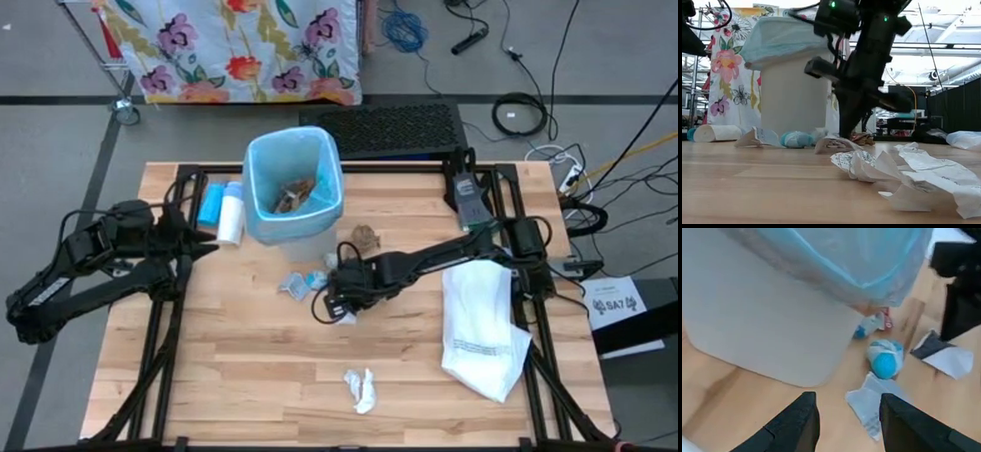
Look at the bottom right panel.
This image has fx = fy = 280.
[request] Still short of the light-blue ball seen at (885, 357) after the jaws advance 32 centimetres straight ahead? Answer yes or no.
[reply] no
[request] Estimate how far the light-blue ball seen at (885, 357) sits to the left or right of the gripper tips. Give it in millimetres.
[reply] Maybe 65 millimetres to the right.
